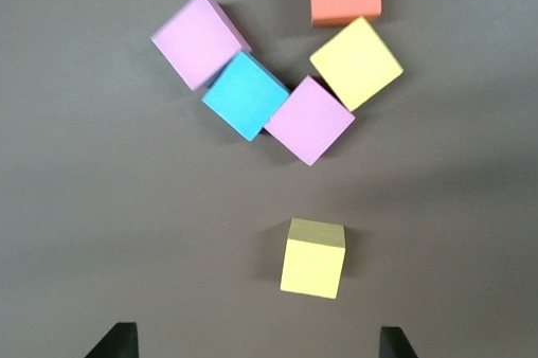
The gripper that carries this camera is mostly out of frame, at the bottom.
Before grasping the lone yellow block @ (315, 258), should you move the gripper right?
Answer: Yes.
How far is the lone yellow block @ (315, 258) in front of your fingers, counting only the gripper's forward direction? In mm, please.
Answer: Approximately 258 millimeters.
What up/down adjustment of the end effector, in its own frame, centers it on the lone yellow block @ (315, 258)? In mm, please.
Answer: Down 29 millimeters.
